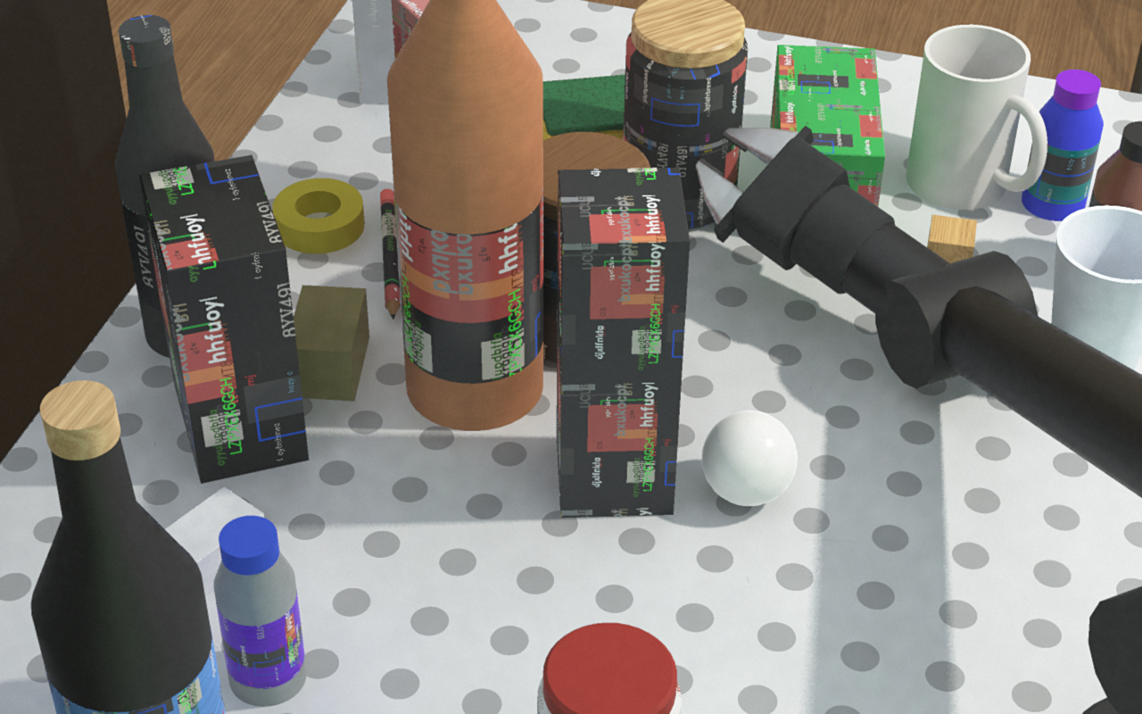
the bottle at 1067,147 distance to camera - 1.37m.
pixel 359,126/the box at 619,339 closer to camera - The box at 619,339.
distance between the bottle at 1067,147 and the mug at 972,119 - 0.07m.
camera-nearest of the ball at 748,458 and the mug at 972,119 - The ball.
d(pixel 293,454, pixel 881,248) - 0.39m.
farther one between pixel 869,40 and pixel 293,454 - Pixel 869,40.
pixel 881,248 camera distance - 1.25m.
